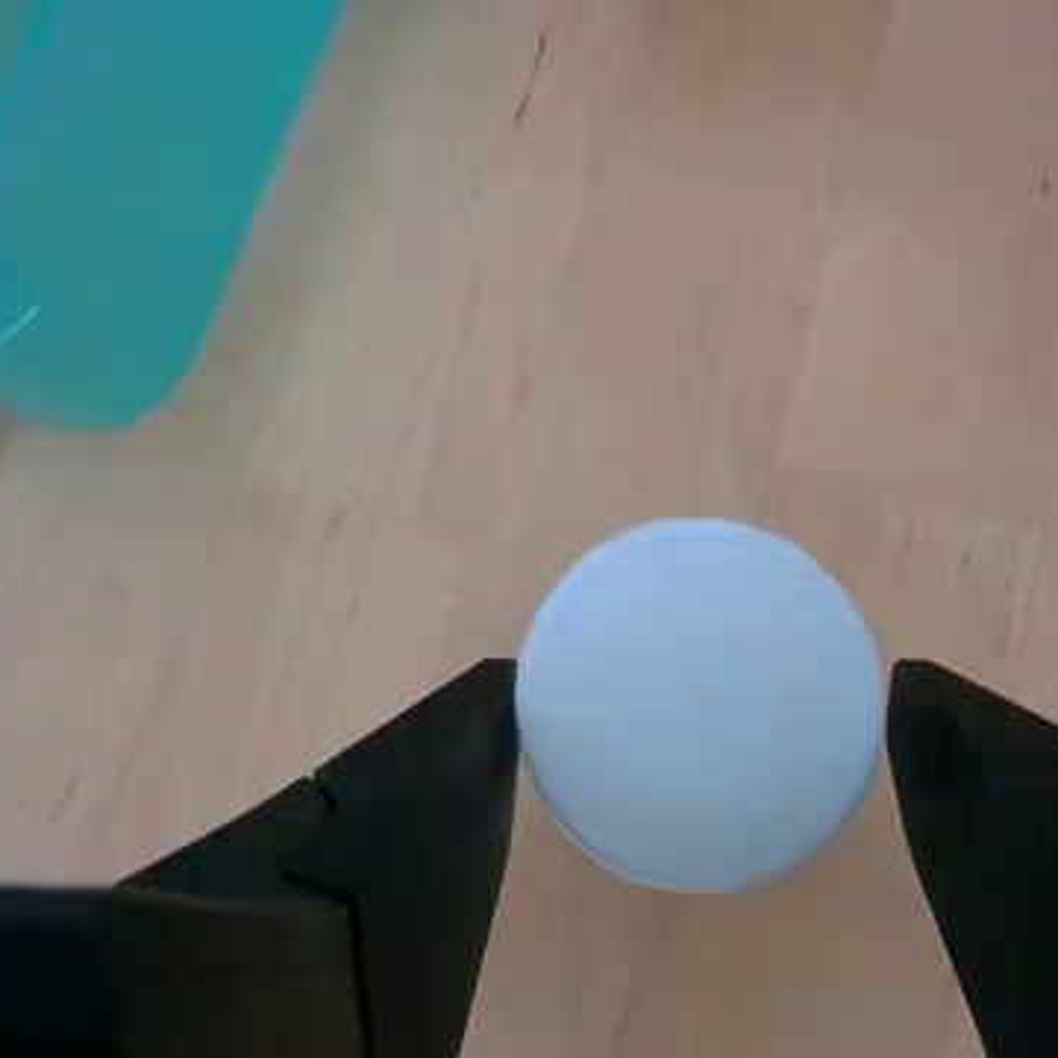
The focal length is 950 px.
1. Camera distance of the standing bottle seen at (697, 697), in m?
0.097 meters
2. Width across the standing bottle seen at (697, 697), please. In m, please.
0.038 meters
